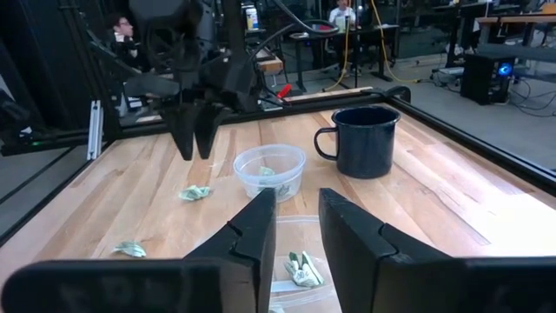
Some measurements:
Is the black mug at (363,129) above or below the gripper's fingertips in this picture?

Above.

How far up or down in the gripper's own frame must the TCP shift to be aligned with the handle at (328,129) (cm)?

Down: 6.4 cm.

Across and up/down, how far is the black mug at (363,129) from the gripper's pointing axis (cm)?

Right: 11.1 cm, down: 4.9 cm.

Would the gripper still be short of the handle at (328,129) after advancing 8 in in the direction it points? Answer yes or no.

Yes.

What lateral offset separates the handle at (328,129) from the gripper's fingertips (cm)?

Right: 7.2 cm.

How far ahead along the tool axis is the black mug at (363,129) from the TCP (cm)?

29.2 cm.

